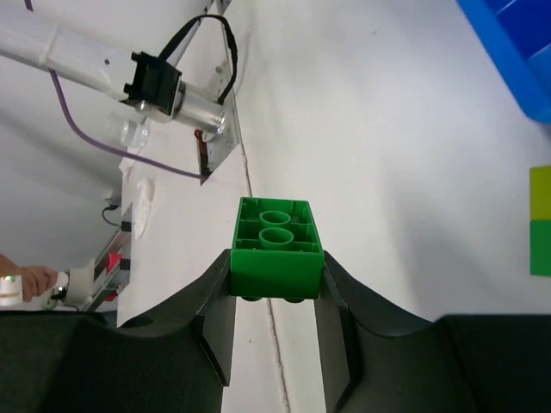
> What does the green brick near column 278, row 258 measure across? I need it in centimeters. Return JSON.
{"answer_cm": 3.4}
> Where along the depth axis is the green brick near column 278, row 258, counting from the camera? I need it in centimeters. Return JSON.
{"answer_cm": 12.0}
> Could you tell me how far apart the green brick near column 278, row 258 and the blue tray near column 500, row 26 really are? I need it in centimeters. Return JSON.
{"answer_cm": 17.0}
